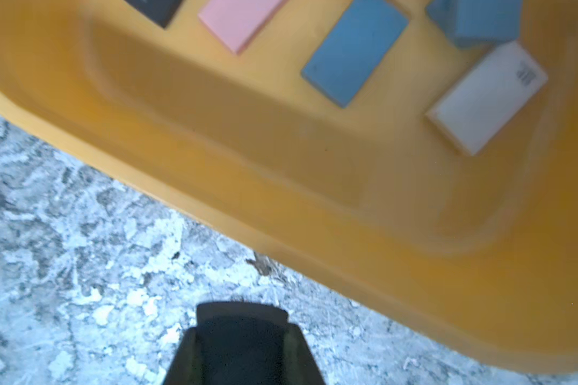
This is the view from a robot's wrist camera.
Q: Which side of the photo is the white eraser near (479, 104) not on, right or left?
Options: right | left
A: left
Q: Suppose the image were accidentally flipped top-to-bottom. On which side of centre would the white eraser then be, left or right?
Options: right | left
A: right
